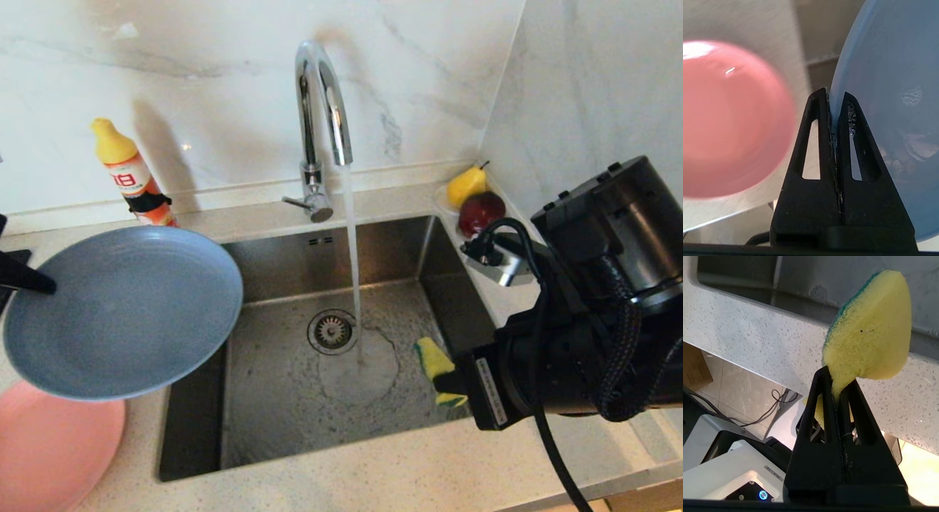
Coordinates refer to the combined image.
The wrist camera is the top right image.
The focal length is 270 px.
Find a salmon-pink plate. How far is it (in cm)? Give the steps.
Position in the image: (698, 117)
Endpoints: (701, 41), (701, 198)
Size in the image = 198 - 41 = 157 px
Real size ≈ 18.1 cm
Distance = focal length * real size / size in the image = 270 * 18.1 / 157 = 31.1 cm
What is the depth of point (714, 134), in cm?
32.5
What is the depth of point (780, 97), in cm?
31.6
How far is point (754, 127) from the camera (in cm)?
33.0
